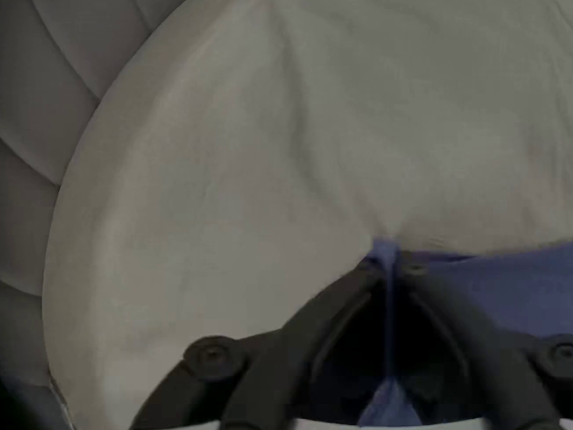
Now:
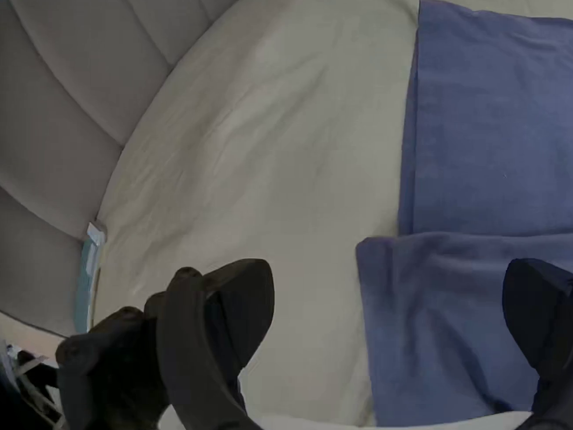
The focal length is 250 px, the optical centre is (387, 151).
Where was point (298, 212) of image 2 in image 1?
out of view
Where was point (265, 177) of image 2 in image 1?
out of view
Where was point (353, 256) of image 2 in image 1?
out of view
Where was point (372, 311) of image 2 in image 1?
out of view
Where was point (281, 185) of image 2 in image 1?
out of view
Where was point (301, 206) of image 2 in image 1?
out of view
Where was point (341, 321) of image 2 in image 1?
out of view
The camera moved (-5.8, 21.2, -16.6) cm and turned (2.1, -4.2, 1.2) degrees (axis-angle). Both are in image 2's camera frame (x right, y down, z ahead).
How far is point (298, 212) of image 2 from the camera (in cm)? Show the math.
Match in image 1: out of view, so can't triangulate
Depth by eye ≈ 16.1 cm
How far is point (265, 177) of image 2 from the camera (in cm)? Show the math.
Match in image 1: out of view, so can't triangulate
Depth by eye ≈ 17.9 cm
